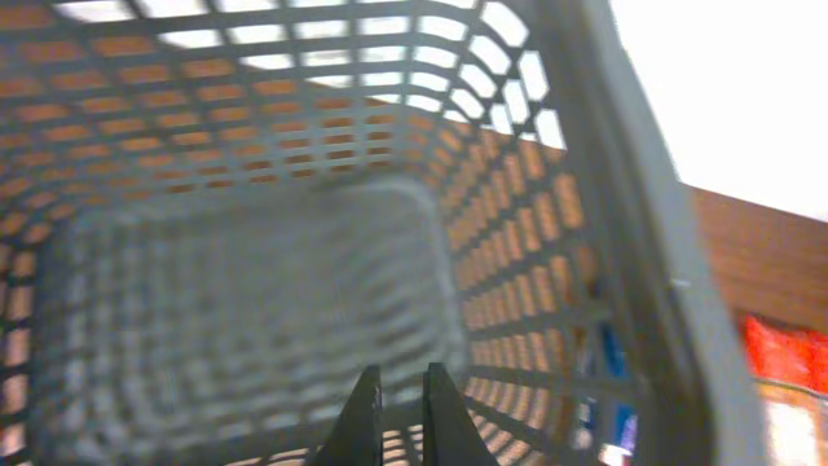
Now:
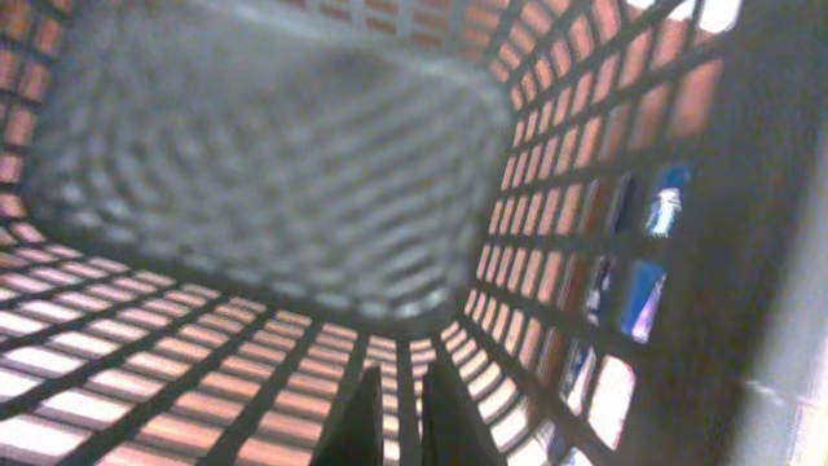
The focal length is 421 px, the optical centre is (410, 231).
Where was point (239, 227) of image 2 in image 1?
[247, 366]
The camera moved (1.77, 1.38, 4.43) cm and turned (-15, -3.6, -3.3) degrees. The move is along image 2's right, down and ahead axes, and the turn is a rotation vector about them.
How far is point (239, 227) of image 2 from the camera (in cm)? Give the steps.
Same point in image 1: (247, 366)
Lens distortion: small
With the camera's turn undone = (247, 366) rotated by (15, 3.6, 3.3) degrees = (279, 242)
Parallax in x = 279 - 239 = 40 px
Pixels from centre = 279 - 410 = -131 px
Depth = (focal length × move right - pixels from centre × move ahead) / parallax = (421 × 1.77 - (-131) × 4.43) / 40 = (745.17 - (-580.33)) / 40 = 1325.5 / 40 = 33.1 cm
